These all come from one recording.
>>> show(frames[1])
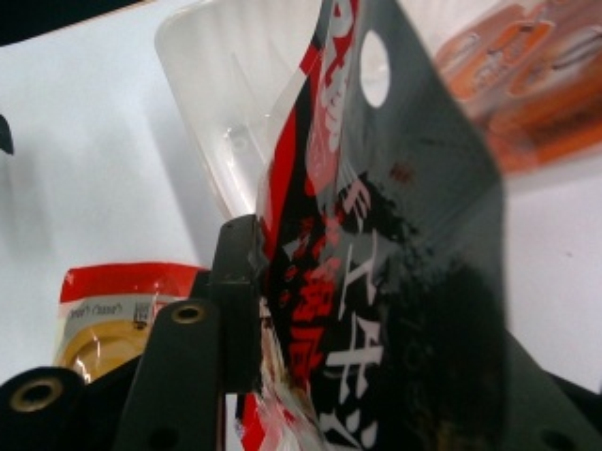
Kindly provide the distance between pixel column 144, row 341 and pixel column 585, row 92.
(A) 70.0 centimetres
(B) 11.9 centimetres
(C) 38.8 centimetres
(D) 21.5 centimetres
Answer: D
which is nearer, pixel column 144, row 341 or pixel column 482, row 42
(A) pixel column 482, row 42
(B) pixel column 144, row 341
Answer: B
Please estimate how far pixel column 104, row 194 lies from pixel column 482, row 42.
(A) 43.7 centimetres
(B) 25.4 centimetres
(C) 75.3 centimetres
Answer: B
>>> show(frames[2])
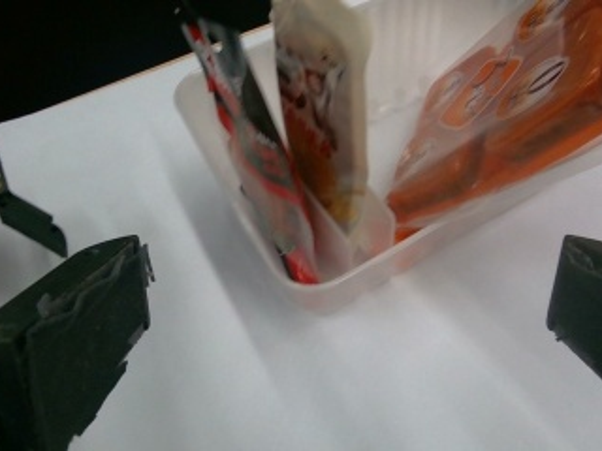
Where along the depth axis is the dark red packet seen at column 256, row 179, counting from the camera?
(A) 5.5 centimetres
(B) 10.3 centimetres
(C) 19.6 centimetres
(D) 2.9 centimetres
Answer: C
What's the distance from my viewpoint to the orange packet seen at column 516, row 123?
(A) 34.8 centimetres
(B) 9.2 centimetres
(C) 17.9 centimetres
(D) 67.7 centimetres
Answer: C
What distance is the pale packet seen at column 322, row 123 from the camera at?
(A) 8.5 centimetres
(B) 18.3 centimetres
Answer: B
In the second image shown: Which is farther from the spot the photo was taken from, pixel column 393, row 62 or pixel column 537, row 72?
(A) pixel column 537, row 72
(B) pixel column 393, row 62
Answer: B
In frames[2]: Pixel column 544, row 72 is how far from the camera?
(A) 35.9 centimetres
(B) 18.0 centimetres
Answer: B
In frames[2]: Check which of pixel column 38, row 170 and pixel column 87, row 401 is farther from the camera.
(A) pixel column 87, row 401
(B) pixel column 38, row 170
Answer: B
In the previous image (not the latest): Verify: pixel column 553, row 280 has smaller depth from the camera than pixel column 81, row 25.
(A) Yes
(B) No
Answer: A
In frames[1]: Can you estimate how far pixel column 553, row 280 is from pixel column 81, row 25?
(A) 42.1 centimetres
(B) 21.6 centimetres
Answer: A
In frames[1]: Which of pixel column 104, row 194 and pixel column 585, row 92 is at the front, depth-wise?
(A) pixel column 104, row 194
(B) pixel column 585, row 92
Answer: B
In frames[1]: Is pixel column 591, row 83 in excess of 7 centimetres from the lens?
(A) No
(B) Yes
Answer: B
